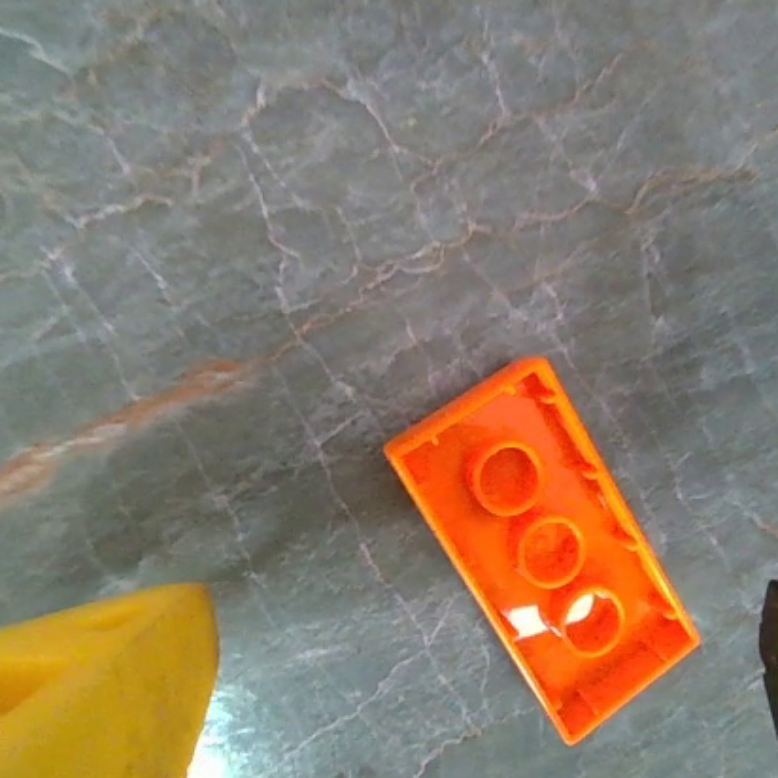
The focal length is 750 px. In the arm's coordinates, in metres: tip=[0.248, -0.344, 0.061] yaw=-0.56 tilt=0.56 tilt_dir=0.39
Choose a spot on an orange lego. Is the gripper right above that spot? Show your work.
Orange lego: pixel (542, 541)
Going straight down, the gripper lands at: (398, 530)
Error right in the picture ≈ 0.024 m
Error up in the picture ≈ -0.002 m
Picture right, in the arm's axes = (cos(yaw), sin(yaw)) = (cos(-0.56), sin(-0.56)) = (0.847, -0.531)
Picture up, in the arm's axes = (-sin(yaw), cos(yaw)) = (0.531, 0.847)
Move = error right · picture right + error up · picture up = 0.024 · (0.847, -0.531) + (-0.002) · (0.531, 0.847) = (0.019, -0.014) m
Goal = tip + move = (0.248, -0.344) + (0.019, -0.014) = (0.267, -0.358) m
Distance to move = √(0.019² + (-0.014)²) = 0.024 m
Lined up (within 0.02 m)? 0.024 ≥ 0.02, so no
